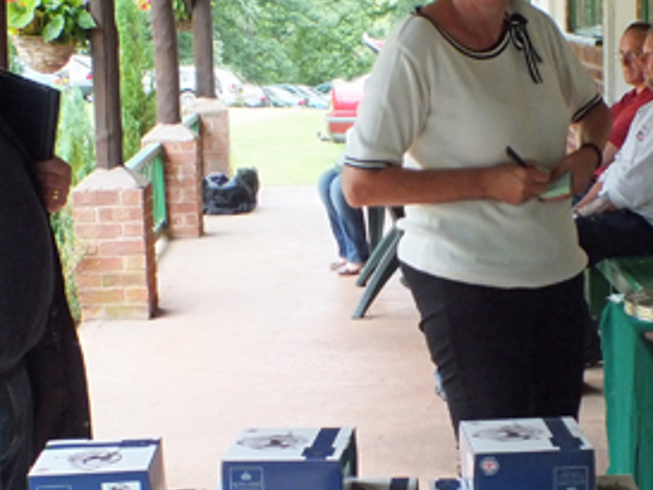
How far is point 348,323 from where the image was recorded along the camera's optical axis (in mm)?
7957

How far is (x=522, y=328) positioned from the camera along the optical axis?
10.2 ft

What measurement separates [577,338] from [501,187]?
0.39 m

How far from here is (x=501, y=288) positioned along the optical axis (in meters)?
3.07

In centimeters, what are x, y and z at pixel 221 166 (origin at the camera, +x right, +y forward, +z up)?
(-91, 1379, 68)

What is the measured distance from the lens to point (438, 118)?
3.04 m

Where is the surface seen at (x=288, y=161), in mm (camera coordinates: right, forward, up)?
(-478, 20084, 1048)

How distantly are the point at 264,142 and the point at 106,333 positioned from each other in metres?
15.6

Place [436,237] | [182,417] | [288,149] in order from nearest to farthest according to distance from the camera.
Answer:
[436,237]
[182,417]
[288,149]

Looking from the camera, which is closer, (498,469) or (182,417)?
(498,469)

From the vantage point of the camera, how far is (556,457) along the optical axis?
179 cm

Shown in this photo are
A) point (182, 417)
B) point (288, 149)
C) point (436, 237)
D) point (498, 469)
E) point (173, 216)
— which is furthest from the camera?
point (288, 149)

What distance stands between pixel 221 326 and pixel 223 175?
5.02 metres

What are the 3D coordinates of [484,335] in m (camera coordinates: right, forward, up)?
(0.31, 3.07, -0.18)

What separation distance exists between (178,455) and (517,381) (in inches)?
104

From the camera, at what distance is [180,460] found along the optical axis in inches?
216

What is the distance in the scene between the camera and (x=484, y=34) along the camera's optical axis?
3.06 metres

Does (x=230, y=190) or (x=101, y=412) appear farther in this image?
(x=230, y=190)

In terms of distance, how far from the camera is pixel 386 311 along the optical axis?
8.28 meters

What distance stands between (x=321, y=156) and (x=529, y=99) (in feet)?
58.3

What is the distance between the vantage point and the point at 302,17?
3671cm

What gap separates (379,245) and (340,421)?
247 cm

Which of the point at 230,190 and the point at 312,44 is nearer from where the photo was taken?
the point at 230,190
